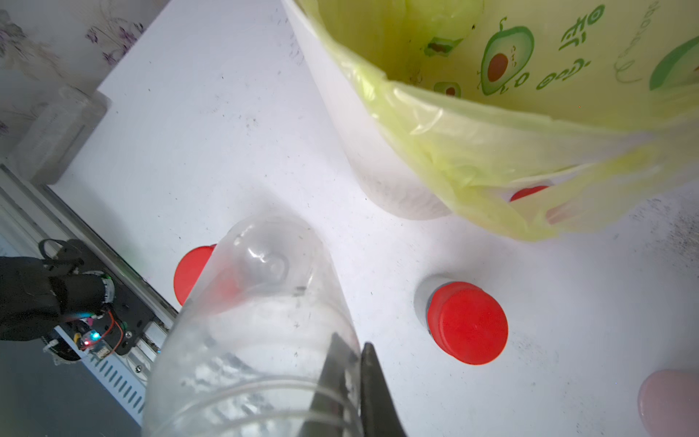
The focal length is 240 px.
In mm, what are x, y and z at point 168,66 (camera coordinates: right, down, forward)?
(-342, -263, 456)

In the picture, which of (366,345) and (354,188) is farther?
(354,188)

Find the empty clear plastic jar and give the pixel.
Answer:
[257, 302]

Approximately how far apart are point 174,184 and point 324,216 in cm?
26.5

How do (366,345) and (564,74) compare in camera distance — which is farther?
(564,74)

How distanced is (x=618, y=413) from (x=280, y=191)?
21.90 inches

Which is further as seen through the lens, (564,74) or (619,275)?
(619,275)

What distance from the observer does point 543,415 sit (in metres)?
0.329

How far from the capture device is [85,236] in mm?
411

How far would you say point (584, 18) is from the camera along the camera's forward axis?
19.4 centimetres

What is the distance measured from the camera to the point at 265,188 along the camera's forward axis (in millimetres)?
406

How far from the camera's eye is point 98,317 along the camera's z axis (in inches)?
14.70

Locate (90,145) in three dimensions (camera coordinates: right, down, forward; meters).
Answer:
(-0.473, -0.121, 0.441)

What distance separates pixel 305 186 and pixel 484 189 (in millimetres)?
312

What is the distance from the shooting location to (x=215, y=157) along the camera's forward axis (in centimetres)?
42.1

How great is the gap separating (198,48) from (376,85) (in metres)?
0.531

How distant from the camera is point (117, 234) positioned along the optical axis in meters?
0.411

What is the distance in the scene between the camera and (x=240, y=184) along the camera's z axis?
1.346 feet
